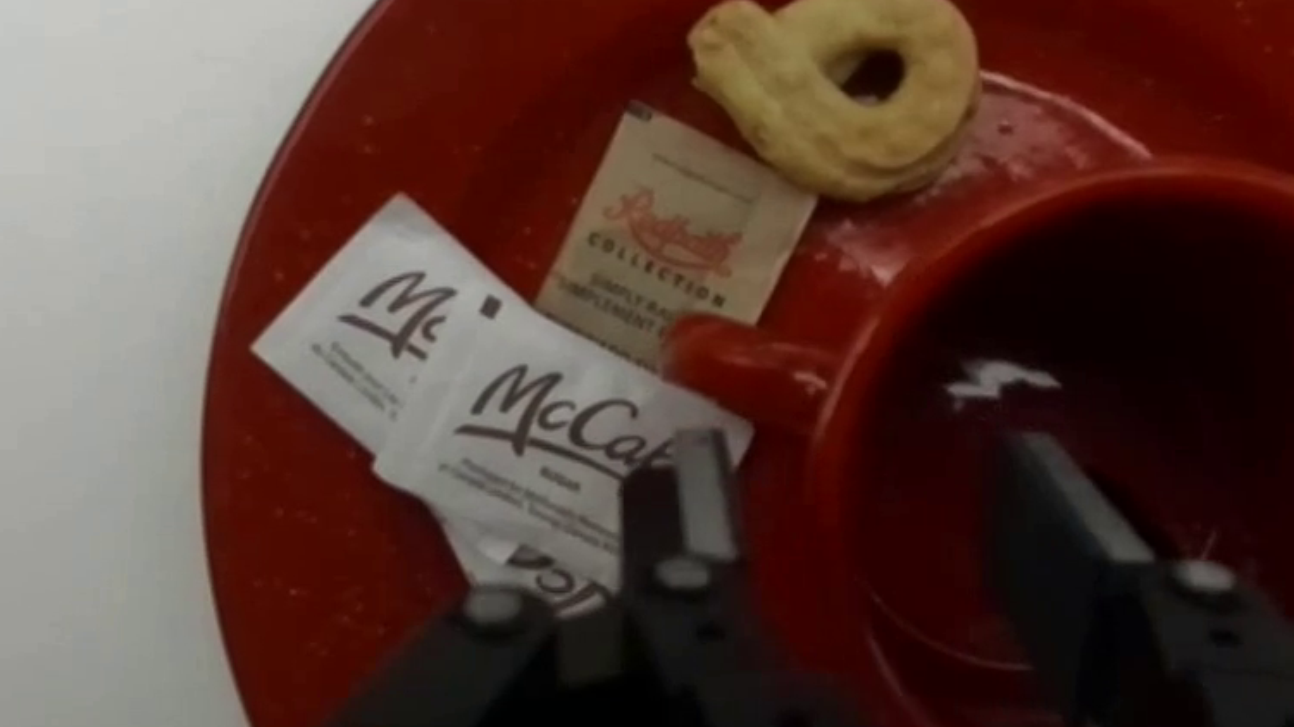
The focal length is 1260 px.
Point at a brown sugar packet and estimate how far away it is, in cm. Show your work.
Location: (678, 224)
Endpoints: (625, 353), (725, 145)
Size in pixels = √((725 - 625)² + (353 - 145)²) = 231 px
Actual size ≈ 4.5 cm
Depth = focal length × actual size / size in pixels = 1260 × 4.5 / 231 = 24.5 cm
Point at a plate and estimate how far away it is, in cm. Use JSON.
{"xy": [486, 47], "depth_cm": 24.6}
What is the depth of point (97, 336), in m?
0.265
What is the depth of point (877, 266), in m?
0.244
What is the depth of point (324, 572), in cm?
24.6
